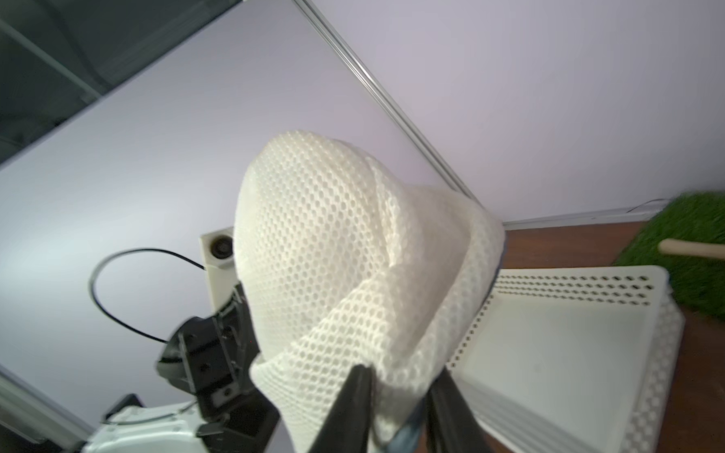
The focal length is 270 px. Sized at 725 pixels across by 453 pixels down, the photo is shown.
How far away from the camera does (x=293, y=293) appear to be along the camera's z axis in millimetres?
117

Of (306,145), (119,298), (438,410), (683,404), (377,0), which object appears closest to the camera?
(438,410)

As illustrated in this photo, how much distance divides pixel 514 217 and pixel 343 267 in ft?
2.656

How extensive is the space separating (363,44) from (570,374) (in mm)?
818

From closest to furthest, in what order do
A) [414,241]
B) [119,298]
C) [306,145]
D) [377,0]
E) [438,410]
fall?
[438,410] < [414,241] < [306,145] < [377,0] < [119,298]

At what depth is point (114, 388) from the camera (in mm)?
689

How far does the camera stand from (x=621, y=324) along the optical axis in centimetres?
35.3

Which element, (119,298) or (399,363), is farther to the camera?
(119,298)

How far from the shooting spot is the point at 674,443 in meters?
0.246

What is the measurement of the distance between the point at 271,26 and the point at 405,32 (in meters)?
0.407

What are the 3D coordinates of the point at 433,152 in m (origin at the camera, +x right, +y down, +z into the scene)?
(0.226, -0.216, 0.830)

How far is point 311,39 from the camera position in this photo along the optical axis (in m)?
0.801

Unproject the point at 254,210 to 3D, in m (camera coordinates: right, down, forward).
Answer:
(-0.050, -0.007, 0.133)

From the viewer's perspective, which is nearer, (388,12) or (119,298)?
(388,12)

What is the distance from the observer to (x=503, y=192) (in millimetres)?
730

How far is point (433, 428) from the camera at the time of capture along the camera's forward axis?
7.5cm

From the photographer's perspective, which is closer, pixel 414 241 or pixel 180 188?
pixel 414 241

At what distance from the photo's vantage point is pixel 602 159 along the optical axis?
467 millimetres

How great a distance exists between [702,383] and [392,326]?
16.17 inches

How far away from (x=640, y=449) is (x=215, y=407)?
1.192ft

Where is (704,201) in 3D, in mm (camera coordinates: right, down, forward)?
(503, -35, 354)

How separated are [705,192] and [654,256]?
0.128 meters

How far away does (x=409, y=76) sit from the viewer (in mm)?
694
